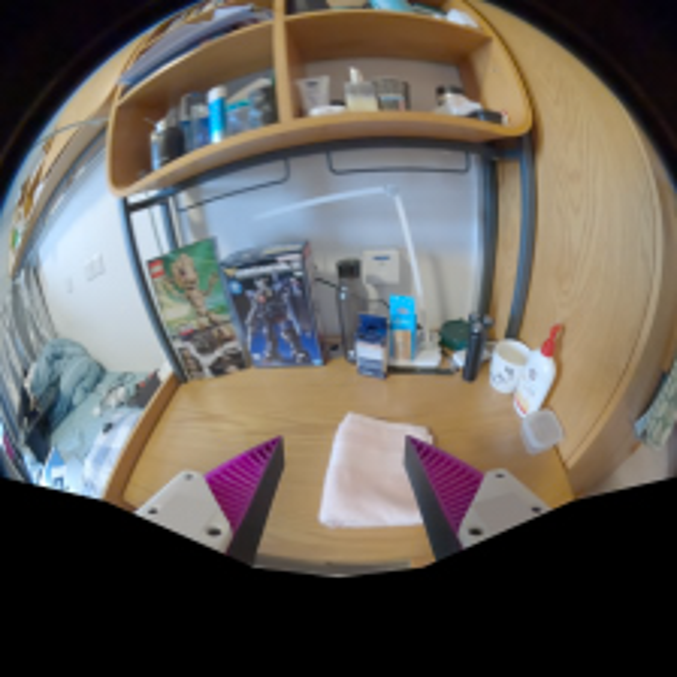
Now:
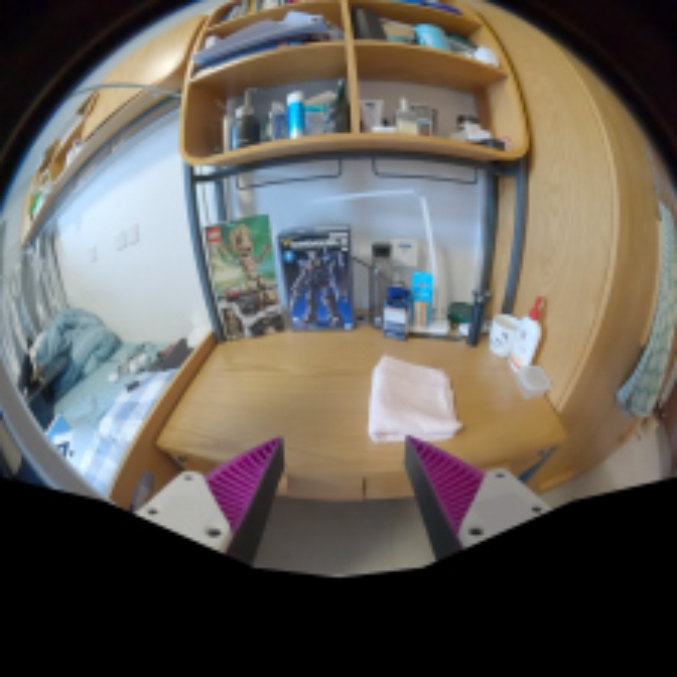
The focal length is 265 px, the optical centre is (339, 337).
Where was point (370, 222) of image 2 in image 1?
[336, 231]
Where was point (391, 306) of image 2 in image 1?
[363, 340]
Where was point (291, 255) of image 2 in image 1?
[238, 286]
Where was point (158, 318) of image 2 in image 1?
[133, 349]
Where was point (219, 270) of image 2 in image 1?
[167, 307]
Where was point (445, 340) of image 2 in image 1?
[436, 373]
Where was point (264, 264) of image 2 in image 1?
[213, 296]
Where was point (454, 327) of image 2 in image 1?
[448, 356]
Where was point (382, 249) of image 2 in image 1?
[348, 268]
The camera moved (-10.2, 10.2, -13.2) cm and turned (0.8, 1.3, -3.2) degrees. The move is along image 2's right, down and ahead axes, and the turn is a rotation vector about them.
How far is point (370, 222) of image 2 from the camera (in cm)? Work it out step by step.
Same point in image 1: (336, 231)
Lens distortion: too large to triangulate
Depth by eye ~ 79.2 cm
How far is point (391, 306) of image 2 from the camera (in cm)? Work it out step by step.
Same point in image 1: (363, 340)
Lens distortion: small
With the camera's turn undone = (363, 340) rotated by (-0.8, -1.3, 3.2) degrees = (357, 345)
Shift in y = 345 - 306 = 39 px
Pixels from centre = 345 - 337 = 8 px
Depth = (focal length * move down - pixels from centre * move ahead) / shift = (265 * 10.2 - 8 * (-13.2)) / 39 = (2703 - (-105.6)) / 39 = 2808.6 / 39 = 72.0 cm
